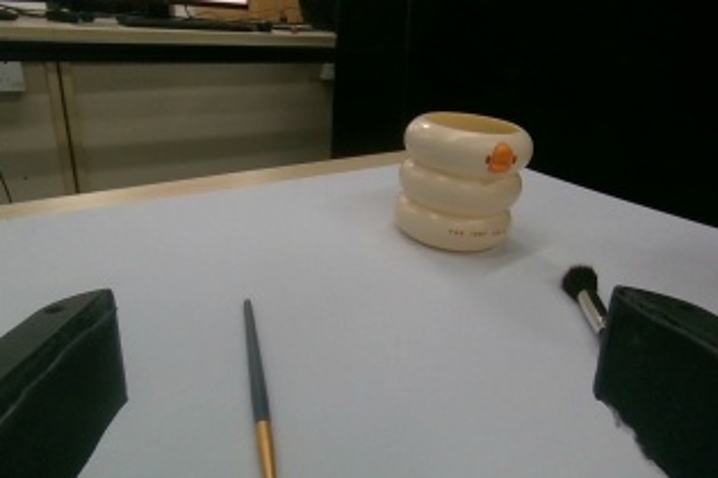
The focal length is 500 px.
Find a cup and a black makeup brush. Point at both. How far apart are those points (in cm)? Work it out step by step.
Cup: at (468, 149), depth ≈ 36.7 cm
Black makeup brush: at (580, 281), depth ≈ 35.3 cm
Gap across the image ≈ 12.4 cm
Depth gap = 36.7 - 35.3 = 1.4 cm
Straight-line distance = sqrt(gap across the image^2 + depth gap^2) = sqrt(12.4^2 + 1.4^2) = 12.5 cm
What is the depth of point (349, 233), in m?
0.430
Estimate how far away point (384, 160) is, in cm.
71.3
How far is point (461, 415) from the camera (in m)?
0.244
